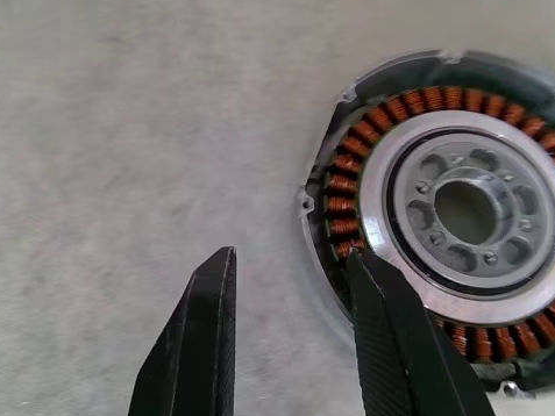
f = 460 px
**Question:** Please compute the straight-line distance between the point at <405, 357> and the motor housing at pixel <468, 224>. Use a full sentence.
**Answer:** A string stretched from the point at <405, 357> to the motor housing at pixel <468, 224> would measure 8.2 cm.

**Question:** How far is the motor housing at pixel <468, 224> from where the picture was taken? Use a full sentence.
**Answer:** The z-distance from the camera to the motor housing at pixel <468, 224> is 13.9 cm.

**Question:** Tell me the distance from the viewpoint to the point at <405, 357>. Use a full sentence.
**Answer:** The distance from the camera to the point at <405, 357> is 6.8 cm.

